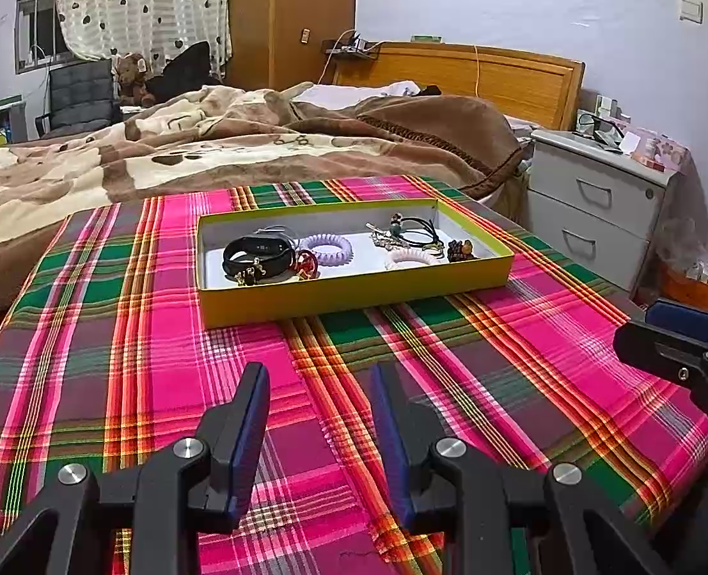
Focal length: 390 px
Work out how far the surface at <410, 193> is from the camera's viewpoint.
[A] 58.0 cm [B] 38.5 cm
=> A
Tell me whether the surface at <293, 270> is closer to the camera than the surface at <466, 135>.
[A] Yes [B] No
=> A
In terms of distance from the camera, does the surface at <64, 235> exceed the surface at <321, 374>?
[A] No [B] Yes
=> B
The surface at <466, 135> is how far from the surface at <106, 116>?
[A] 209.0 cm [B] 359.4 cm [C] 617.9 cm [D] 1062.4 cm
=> A
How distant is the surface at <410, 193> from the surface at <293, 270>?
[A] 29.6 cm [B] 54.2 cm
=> A
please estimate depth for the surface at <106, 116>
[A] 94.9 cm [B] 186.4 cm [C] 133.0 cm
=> B
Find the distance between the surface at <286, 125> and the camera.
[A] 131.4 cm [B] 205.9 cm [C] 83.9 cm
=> A
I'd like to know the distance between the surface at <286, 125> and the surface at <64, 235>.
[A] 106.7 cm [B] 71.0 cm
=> A
